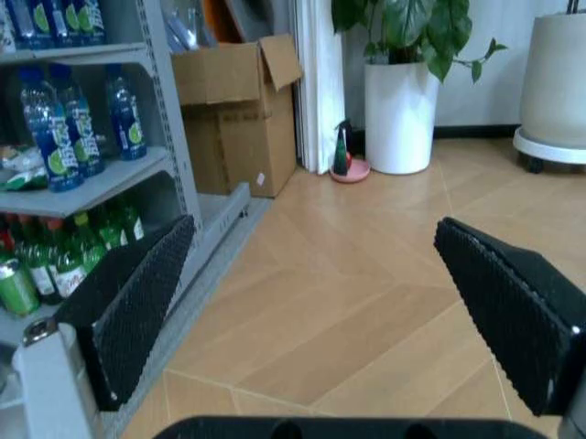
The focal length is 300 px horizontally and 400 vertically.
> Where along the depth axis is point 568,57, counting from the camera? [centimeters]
Somewhere near 120.8 centimeters.
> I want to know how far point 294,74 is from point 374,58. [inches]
Roughly 17.1 inches in a straight line.
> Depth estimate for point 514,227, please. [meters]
It's about 1.085 meters away.
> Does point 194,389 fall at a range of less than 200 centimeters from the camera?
Yep.
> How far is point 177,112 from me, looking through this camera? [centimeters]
Depth: 91.9 centimeters.
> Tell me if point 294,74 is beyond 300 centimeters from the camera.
Nope.
